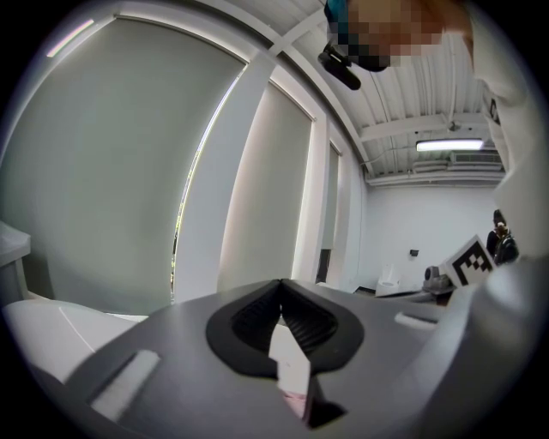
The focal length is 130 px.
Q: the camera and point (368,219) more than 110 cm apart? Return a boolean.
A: true
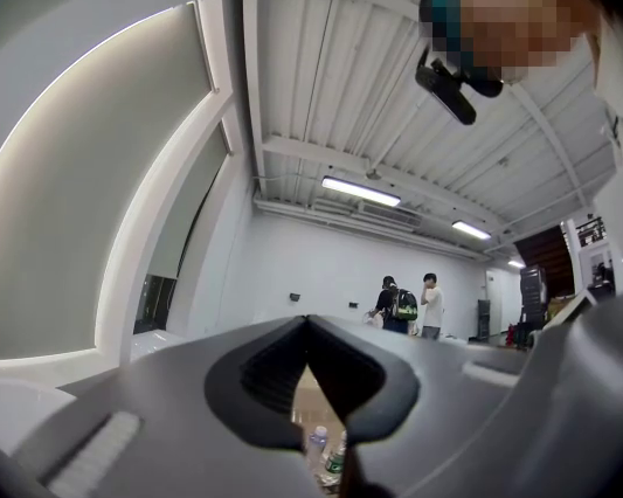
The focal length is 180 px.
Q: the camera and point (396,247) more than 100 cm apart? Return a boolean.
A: true
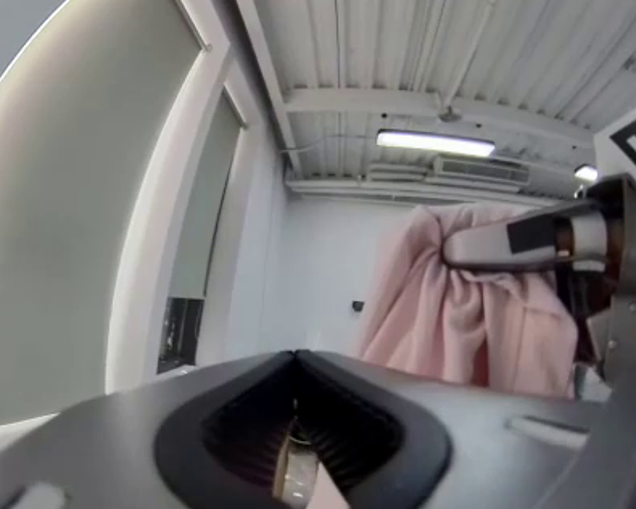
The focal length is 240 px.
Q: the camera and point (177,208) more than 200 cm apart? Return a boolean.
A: false
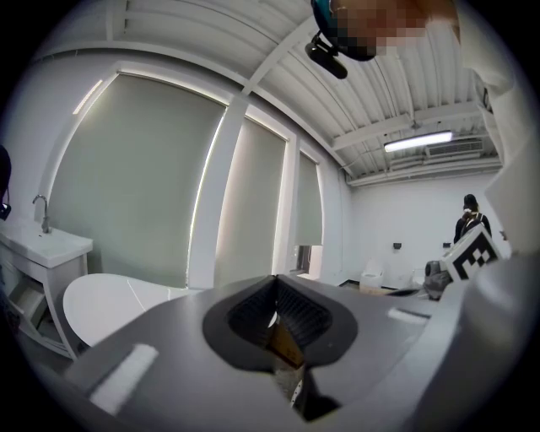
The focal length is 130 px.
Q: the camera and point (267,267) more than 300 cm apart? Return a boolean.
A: false
